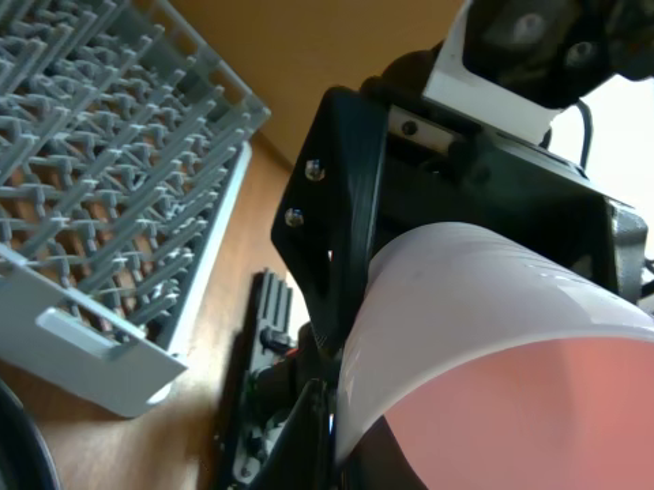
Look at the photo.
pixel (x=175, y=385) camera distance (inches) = 18
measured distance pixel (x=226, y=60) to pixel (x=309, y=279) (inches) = 27
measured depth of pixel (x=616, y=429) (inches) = 4
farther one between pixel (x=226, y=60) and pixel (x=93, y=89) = pixel (x=226, y=60)
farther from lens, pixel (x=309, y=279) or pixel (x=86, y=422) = pixel (x=86, y=422)
